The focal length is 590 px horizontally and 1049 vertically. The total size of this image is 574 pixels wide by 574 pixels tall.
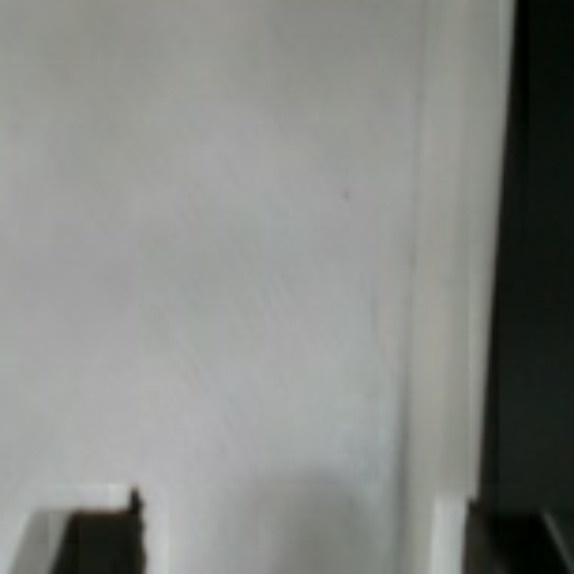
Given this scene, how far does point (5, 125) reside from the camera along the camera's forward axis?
4.48 inches

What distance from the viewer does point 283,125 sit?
0.112 meters

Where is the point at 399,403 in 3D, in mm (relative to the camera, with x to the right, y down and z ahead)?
(23, 13, 123)

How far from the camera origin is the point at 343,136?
0.368 feet

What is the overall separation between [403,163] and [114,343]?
62 millimetres

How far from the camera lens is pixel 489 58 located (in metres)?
0.110

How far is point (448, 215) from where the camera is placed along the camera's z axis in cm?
11.6

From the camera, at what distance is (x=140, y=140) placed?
0.114m

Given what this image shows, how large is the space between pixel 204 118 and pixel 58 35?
0.095 feet

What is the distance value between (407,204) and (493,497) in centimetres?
4.1

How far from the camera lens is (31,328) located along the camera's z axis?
0.401 ft

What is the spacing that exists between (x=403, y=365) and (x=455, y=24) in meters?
0.039

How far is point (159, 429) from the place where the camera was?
12.6cm

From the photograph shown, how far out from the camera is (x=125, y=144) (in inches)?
4.48

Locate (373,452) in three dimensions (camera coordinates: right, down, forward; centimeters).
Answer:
(1.8, 1.9, 12.5)

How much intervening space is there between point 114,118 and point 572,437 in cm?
9.9

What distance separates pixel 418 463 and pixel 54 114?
0.084m

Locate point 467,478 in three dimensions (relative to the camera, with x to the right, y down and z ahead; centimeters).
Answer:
(3.8, 2.2, 12.7)
